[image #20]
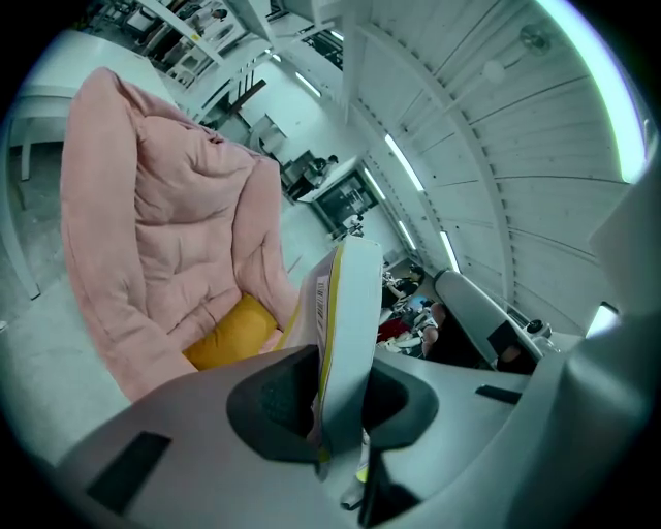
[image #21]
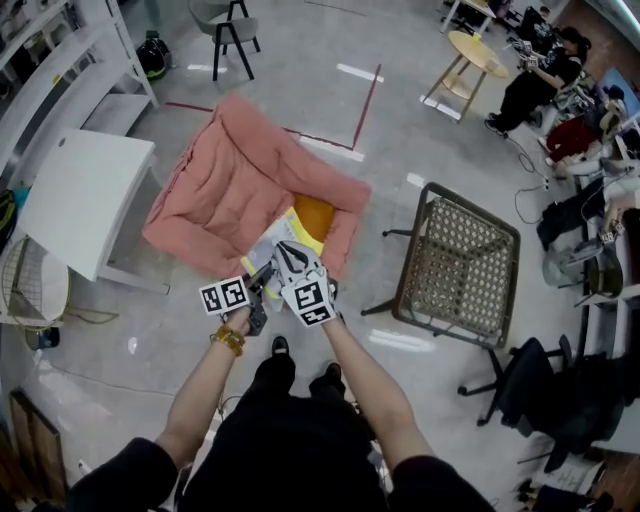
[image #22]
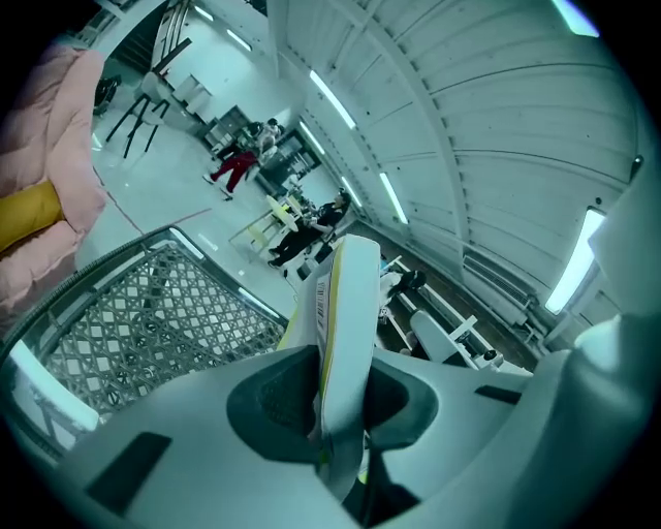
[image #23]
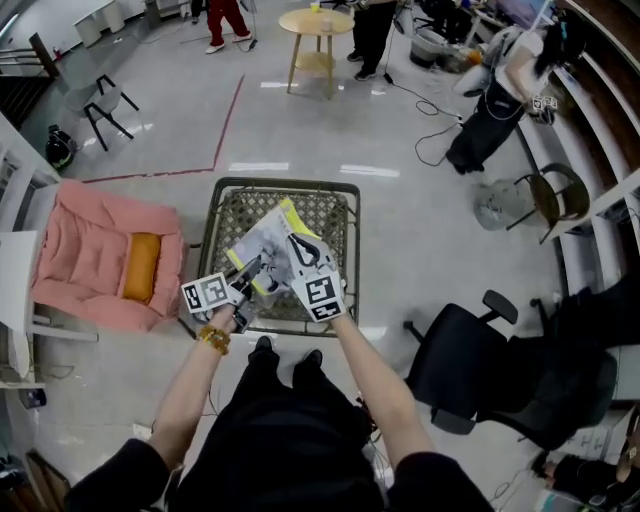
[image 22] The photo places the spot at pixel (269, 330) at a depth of 56 cm.
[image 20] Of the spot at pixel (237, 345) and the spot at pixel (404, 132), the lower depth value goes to the spot at pixel (237, 345).
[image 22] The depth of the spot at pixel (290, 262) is 326 cm.
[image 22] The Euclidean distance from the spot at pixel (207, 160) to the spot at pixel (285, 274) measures 314 cm.
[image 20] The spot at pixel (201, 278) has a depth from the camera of 42 cm.
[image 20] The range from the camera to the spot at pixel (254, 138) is 135 cm.
